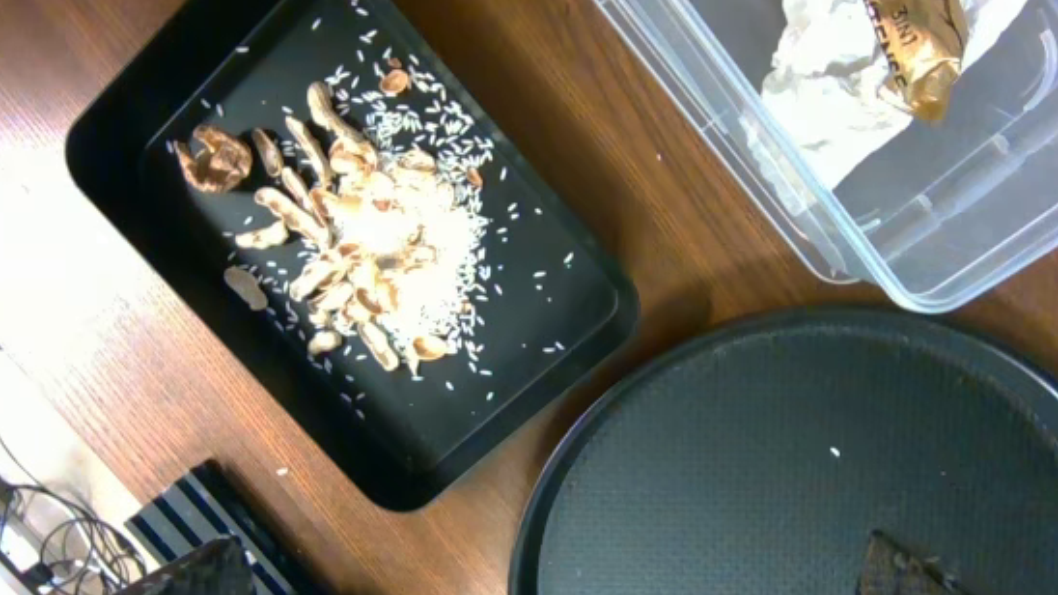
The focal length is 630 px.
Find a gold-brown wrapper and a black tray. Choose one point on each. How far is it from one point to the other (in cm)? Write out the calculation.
Gold-brown wrapper: at (939, 31), depth: about 28.3 cm
Black tray: at (240, 64), depth: about 34.6 cm
Gap in the image plane: about 35.2 cm
Depth gap = 34.6 - 28.3 = 6.3 cm
Straight-line distance = sqrt(gap in the image plane^2 + depth gap^2) = sqrt(35.2^2 + 6.3^2) = 35.8 cm
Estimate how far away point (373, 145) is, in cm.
34.9
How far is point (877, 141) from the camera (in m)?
0.318
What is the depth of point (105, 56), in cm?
35.1
